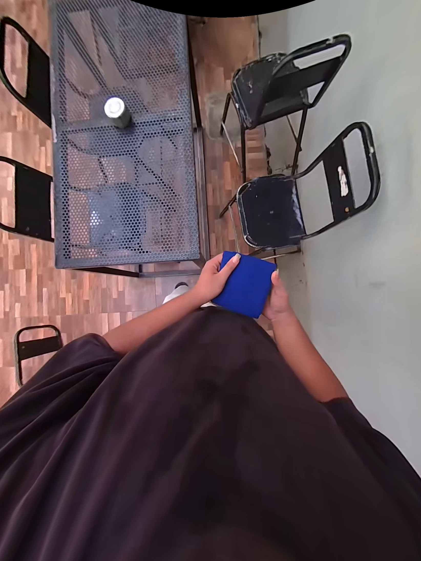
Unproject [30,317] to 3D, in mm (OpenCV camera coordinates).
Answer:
(-1395, 288, 1471)

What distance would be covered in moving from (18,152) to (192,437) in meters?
2.282

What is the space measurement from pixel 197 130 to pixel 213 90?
38.0 centimetres

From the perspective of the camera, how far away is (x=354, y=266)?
916 mm

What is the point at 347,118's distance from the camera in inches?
34.49

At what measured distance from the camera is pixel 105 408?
17.8 centimetres

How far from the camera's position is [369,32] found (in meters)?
0.682

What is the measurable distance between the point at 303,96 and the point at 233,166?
1.833 ft

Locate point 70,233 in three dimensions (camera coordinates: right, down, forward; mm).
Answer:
(-568, -192, 773)

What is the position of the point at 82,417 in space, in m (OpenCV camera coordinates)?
(-0.115, 0.123, 0.171)

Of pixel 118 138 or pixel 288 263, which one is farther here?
pixel 288 263

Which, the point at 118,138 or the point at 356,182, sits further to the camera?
the point at 118,138

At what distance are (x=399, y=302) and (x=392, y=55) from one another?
840 mm

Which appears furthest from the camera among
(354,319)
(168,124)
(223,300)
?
(354,319)

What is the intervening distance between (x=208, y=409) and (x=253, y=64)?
1.555 metres

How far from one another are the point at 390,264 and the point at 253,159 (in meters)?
1.174

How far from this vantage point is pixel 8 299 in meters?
1.527

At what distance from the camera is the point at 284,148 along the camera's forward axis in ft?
4.459

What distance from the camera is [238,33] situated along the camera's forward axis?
4.882 ft

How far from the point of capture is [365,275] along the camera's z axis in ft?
2.805

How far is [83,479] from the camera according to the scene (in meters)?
0.137

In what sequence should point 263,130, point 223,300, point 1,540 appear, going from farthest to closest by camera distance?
1. point 263,130
2. point 223,300
3. point 1,540

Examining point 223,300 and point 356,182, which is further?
point 356,182
